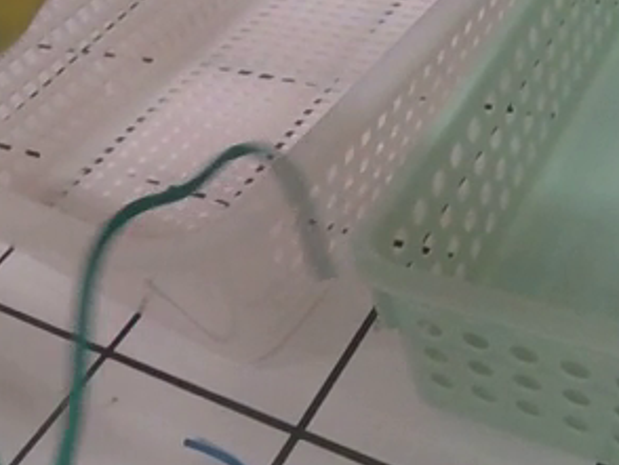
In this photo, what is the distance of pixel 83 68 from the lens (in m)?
0.464

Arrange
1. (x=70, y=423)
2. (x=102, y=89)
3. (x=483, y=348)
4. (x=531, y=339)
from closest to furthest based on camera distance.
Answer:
1. (x=531, y=339)
2. (x=483, y=348)
3. (x=70, y=423)
4. (x=102, y=89)

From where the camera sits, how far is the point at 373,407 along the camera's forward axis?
0.308 meters

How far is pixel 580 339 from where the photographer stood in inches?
8.36

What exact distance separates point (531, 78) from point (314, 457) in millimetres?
172

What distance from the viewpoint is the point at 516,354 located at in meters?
0.246

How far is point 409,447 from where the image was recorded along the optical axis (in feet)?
0.963

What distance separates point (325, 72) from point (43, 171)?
166mm

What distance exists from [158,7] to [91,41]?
0.171 ft

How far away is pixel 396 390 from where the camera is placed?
31.1 centimetres

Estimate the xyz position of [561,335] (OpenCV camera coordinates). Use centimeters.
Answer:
(6.3, 2.6, 21.4)

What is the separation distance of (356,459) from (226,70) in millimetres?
278

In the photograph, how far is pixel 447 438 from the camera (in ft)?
0.959

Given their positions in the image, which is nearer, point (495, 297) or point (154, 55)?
point (495, 297)

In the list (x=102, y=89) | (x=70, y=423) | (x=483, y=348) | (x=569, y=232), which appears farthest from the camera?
(x=102, y=89)

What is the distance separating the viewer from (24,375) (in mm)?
356

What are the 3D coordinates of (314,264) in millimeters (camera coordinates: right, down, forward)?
(2, 12, 317)

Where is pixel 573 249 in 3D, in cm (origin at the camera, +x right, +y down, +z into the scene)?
(10.4, 0.7, 34.0)

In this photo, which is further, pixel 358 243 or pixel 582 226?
pixel 582 226

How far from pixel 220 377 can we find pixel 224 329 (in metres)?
0.040

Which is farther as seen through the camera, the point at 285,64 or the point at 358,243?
the point at 285,64

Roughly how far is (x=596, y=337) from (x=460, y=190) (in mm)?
106

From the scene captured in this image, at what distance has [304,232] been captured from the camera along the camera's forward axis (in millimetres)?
294
